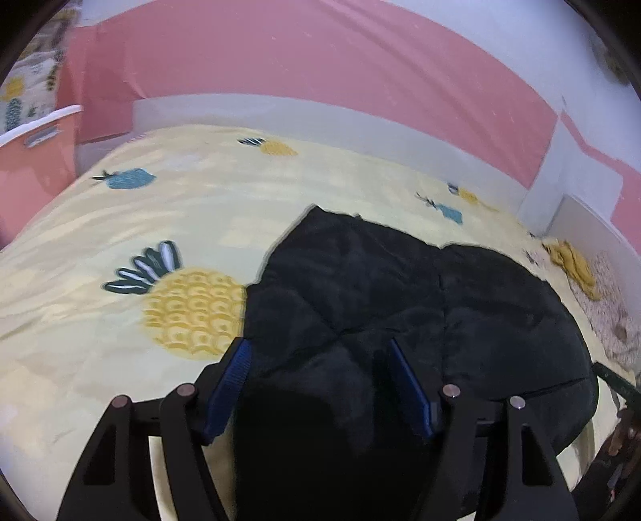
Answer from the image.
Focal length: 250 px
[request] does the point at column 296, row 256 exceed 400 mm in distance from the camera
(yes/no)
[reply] No.
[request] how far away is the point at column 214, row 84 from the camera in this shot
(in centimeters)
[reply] 56.5 cm.
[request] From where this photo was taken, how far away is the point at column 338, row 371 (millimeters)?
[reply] 117 mm.
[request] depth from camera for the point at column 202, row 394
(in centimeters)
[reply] 6.7 cm.
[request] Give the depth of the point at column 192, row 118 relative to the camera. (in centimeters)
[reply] 63.1 cm.
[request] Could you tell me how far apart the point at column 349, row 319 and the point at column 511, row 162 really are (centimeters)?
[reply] 111.6 cm.
